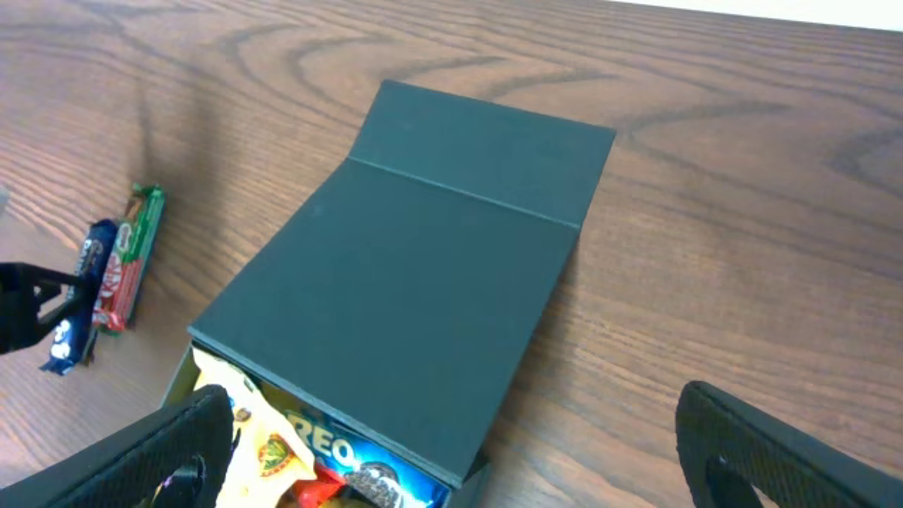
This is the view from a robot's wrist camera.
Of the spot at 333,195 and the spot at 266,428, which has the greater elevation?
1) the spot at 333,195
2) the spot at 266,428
2
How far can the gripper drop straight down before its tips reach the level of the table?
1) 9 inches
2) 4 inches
1
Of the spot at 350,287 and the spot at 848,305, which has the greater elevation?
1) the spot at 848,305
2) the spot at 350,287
2
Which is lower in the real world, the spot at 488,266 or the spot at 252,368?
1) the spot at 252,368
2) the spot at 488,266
2
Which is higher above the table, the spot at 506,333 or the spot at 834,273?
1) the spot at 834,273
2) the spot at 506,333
2
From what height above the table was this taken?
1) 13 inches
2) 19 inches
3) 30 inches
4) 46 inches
1
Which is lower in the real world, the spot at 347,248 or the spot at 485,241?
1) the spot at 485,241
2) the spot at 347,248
1
